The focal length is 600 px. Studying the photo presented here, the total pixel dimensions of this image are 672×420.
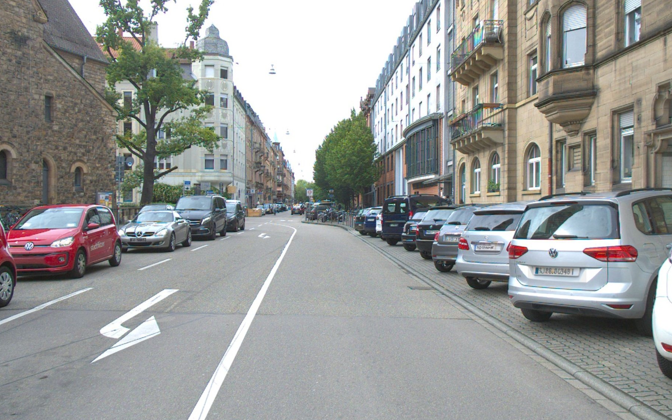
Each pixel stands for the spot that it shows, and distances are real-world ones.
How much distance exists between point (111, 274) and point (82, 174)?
2563 centimetres

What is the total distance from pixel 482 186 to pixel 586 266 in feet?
81.1

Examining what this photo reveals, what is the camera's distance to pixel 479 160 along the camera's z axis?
31.2m

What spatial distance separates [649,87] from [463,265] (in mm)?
9255

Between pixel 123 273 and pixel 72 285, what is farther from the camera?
pixel 123 273

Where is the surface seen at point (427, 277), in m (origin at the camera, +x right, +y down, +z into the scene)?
(2.04, 1.44, 13.33)

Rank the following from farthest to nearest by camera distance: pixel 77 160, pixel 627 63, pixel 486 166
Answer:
1. pixel 77 160
2. pixel 486 166
3. pixel 627 63

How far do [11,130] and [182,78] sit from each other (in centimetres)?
3383

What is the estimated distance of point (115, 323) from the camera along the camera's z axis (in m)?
7.79

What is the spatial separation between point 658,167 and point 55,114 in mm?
30715

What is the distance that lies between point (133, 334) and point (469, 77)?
92.7ft

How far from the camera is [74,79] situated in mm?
35195

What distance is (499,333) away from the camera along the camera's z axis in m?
7.63

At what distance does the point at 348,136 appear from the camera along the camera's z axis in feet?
223

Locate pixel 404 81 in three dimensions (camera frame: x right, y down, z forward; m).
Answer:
(6.83, -12.26, 59.79)

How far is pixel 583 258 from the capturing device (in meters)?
6.84

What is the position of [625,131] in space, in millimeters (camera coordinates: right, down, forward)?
(8730, -2267, 18020)

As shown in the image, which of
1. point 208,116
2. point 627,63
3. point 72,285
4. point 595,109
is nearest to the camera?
point 72,285

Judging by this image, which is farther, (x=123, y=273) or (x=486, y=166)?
(x=486, y=166)

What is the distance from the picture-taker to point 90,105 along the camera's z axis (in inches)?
1432

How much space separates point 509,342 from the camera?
7.13 m

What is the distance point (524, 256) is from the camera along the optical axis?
7548mm

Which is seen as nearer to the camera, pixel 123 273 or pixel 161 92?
pixel 123 273
